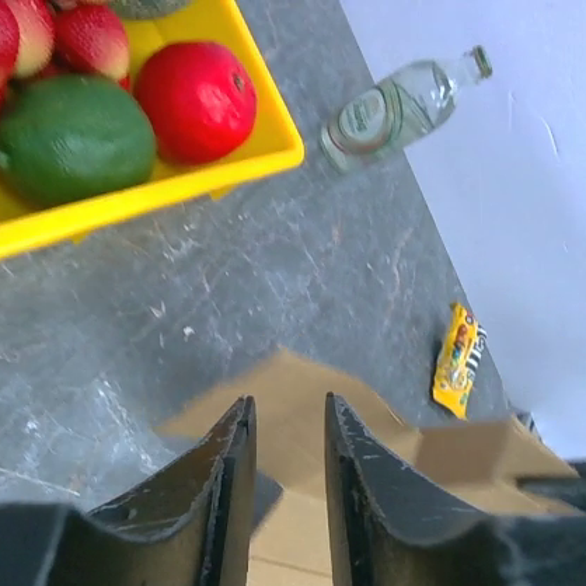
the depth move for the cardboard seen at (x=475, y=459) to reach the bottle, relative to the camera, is farther
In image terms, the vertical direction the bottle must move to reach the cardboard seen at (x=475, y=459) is down.
